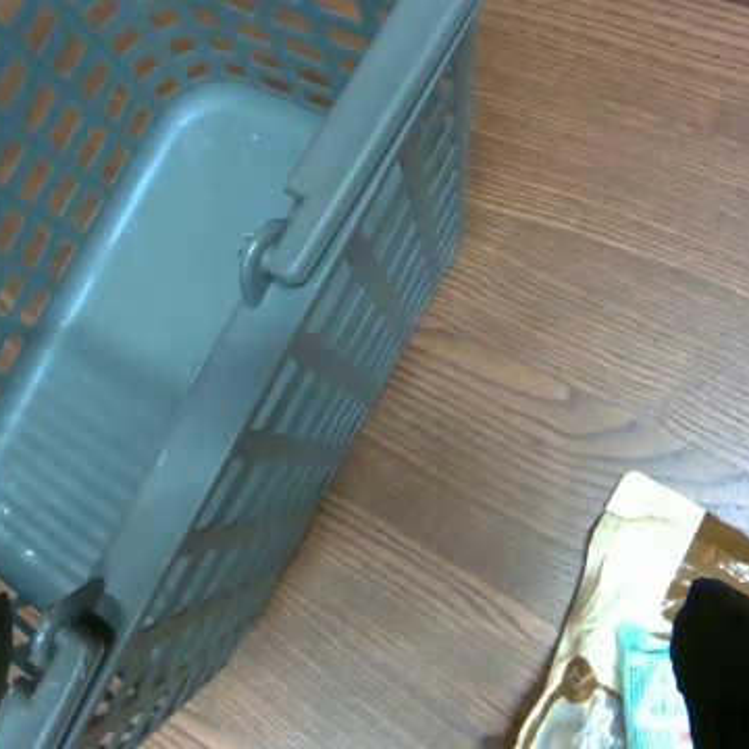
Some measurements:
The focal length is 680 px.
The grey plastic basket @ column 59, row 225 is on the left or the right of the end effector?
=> Left.
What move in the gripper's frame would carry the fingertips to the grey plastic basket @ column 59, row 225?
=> Left: 170 millimetres, then down: 33 millimetres, then forward: 364 millimetres.
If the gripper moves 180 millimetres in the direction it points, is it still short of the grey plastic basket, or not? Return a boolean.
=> True
